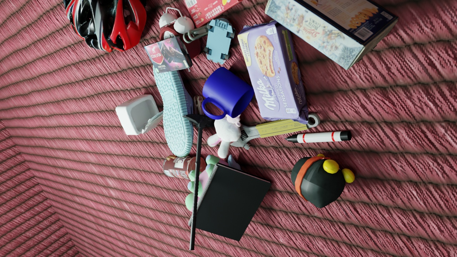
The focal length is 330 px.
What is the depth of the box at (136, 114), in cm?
93.7
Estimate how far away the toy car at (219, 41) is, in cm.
69.4
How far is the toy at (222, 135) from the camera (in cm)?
78.1
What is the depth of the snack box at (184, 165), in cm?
97.4
